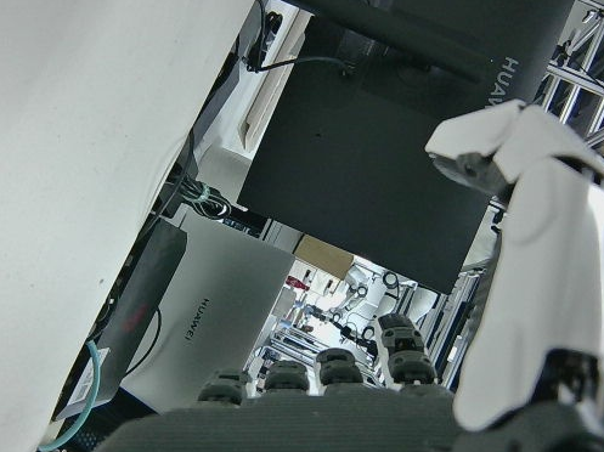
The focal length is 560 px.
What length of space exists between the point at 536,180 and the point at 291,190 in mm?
674

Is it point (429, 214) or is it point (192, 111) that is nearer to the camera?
point (192, 111)

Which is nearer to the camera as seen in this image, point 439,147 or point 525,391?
point 525,391

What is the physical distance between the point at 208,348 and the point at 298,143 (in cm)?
35.0

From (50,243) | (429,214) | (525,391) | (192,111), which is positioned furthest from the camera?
(429,214)

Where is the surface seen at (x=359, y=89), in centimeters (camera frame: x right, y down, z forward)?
(7.7, -18.4, 76.4)

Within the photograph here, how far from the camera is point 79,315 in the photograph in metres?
0.50

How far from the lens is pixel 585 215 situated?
0.294 feet

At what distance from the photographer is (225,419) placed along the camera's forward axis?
0.307 ft

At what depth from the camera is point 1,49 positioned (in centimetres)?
27.3

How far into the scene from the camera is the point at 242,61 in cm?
87.7

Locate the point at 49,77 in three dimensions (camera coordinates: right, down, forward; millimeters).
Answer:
(-143, -84, 318)

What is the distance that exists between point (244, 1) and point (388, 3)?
0.943 feet

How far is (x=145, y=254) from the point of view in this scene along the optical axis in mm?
674

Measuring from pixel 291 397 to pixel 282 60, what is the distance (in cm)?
95.7

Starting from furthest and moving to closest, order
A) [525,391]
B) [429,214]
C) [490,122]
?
1. [429,214]
2. [490,122]
3. [525,391]

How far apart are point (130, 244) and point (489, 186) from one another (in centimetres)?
47.5

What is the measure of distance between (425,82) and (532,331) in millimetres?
713

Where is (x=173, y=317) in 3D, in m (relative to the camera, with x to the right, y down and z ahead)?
(-0.207, 0.148, 0.900)

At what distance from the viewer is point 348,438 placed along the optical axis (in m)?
0.09

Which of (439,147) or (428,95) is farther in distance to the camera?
(428,95)

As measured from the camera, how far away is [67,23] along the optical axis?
0.31 metres

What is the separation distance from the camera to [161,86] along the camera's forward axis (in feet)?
1.51
